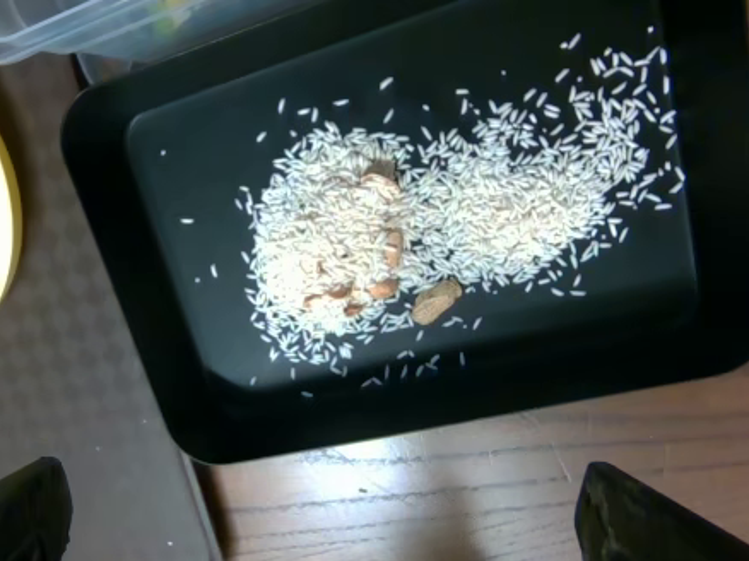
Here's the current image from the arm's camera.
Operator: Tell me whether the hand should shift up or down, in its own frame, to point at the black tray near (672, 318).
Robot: Down
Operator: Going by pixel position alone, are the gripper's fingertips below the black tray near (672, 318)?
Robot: Yes
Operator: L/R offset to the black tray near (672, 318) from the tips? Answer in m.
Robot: 0.167 m to the right
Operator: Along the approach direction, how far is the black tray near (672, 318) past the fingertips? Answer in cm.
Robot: About 16.3 cm
